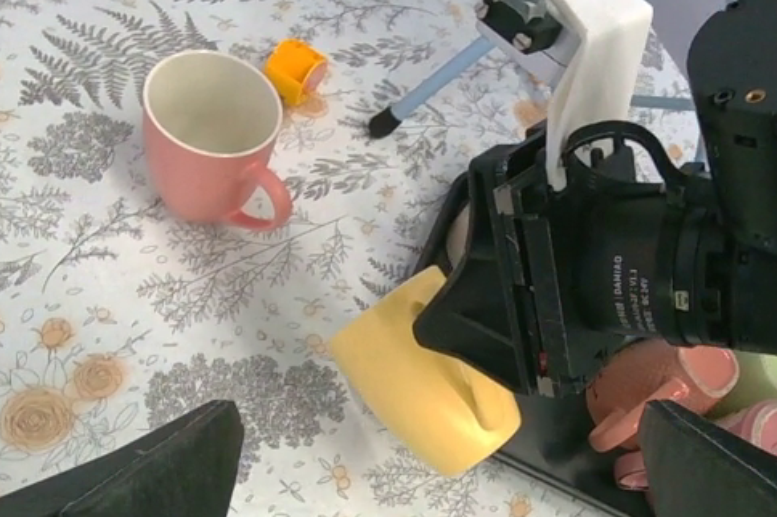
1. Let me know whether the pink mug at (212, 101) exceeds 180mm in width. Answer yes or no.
no
